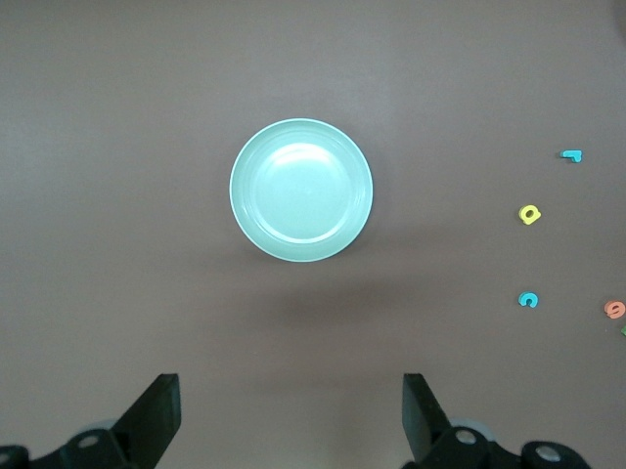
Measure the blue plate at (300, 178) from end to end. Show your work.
Physical span ≈ 19.6 cm
Edges: (301, 118), (301, 261)
Span in the image = 261 - 118 = 143 px
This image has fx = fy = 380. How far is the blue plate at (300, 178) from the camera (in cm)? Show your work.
Depth = focal length * physical span / span in the image = 380 * 19.6 / 143 = 52.1 cm
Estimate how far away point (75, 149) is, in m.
0.545
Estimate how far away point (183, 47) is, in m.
0.515
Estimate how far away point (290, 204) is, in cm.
54.3
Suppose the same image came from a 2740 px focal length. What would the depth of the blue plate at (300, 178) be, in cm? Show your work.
Depth = focal length * physical span / span in the image = 2740 * 19.6 / 143 = 375.6 cm
